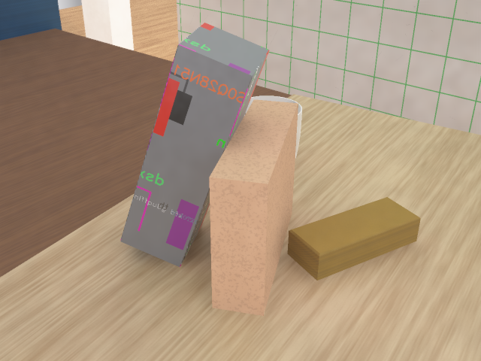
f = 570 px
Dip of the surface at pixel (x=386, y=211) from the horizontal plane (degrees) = 0
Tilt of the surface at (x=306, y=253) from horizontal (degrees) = 90
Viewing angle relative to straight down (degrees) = 61
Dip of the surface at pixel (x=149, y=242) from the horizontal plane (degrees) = 90
